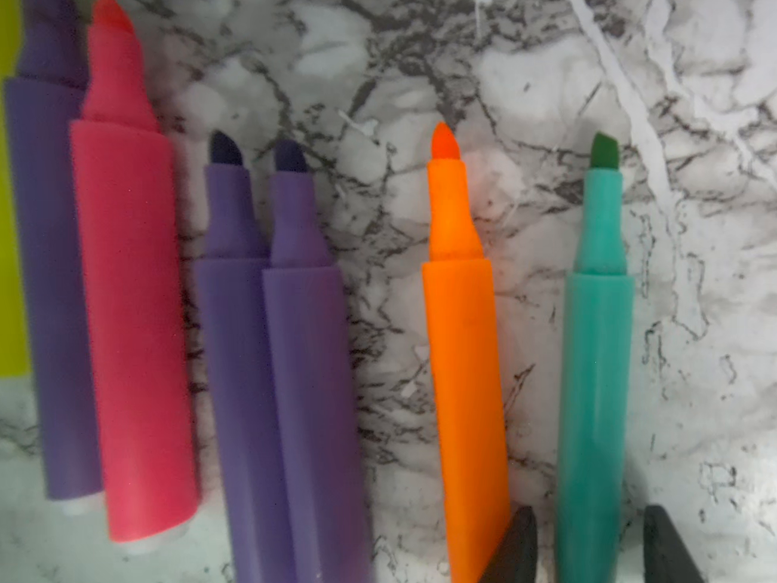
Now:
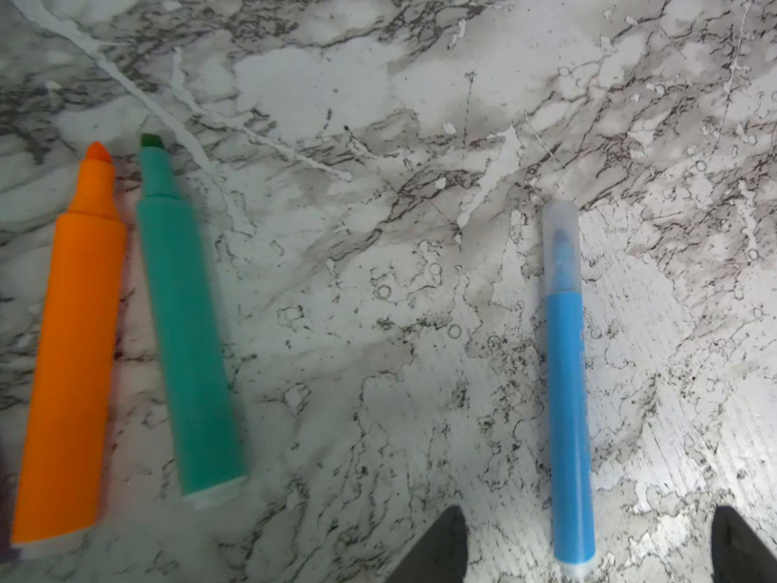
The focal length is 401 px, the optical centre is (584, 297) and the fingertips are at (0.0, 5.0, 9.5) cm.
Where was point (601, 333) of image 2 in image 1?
out of view
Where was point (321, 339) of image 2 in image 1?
[747, 526]
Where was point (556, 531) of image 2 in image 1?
out of view
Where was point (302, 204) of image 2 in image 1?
out of view
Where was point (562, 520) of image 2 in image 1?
out of view
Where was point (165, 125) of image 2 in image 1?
[620, 106]
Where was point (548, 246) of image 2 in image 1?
out of view
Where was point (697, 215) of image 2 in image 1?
out of view
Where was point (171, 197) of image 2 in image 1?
[615, 274]
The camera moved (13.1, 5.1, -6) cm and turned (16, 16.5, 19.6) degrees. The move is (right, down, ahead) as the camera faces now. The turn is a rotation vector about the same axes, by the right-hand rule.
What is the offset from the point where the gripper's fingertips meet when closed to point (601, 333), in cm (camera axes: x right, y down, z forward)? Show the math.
In image 1: out of view, so can't triangulate
Estimated depth ≈ 17.1 cm
Right of the camera = (x - centre x) × depth / focal length = (601 - 584) × 17.1 / 401 = 0.7 cm
Down from the camera = (y - centre y) × depth / focal length = (333 - 297) × 17.1 / 401 = 1.5 cm
From the fingertips = (right, down, depth) - fingertips = (0.7, 1.5, 17.1) - (0.0, 5.0, 9.5) = (0.7, -3.5, 7.6) cm
Is that point where the fingertips would close? no
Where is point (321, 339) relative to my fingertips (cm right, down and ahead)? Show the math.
In image 1: (747, 526)
Lens distortion: small
With the camera's turn undone = (747, 526) rotated by (-16, -16.5, -19.6) degrees = (734, 606)
Parallax in x = 734 - 321 = 413 px
Pixels from centre = 734 - 584 = 150 px
Depth = (focal length × move right - pixels from centre × move ahead) / parallax = (401 × 13.1 - 150 × (-6)) / 413 = (5253.1 - (-900)) / 413 = 6153.1 / 413 = 14.9 cm
Right of the camera = (x - centre x) × depth / focal length = (321 - 584) × 14.9 / 401 = -9.8 cm
Down from the camera = (y - centre y) × depth / focal length = (339 - 297) × 14.9 / 401 = 1.6 cm
From the fingertips = (right, down, depth) - fingertips = (-9.8, 1.6, 14.9) - (0.0, 5.0, 9.5) = (-9.8, -3.4, 5.4) cm
Is that point where the fingertips would close? no
